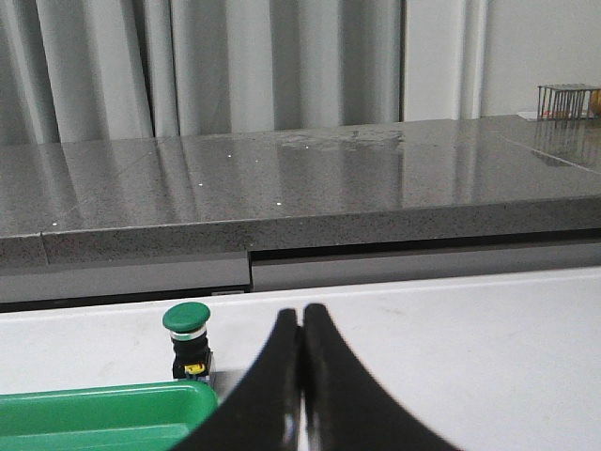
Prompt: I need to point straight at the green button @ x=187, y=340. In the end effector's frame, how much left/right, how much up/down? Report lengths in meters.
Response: Move 0.094 m left and 0.156 m down.

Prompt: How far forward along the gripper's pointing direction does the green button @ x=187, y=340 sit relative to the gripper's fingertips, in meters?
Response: I'd say 0.218 m.

